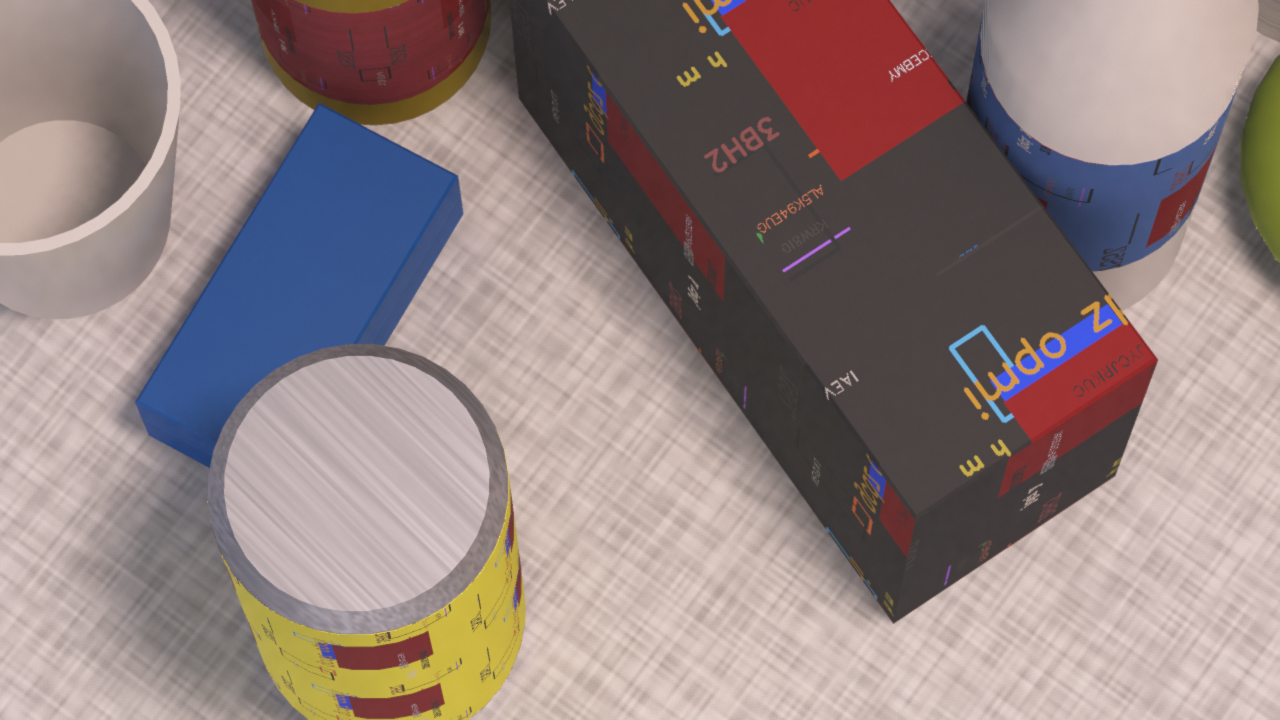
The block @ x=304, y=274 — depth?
It's roughly 40.7 inches from the lens.

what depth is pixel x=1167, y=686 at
It's about 40.7 inches away.

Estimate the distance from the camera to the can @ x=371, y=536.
I'd estimate 36.2 inches.

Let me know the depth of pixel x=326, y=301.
About 40.6 inches.

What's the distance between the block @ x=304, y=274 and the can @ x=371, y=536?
roughly 5.2 inches

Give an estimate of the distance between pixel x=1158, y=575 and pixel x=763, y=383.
Roughly 4.5 inches.

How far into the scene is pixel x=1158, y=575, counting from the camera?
It's roughly 41.0 inches from the lens.

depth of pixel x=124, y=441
It's 41.5 inches away.

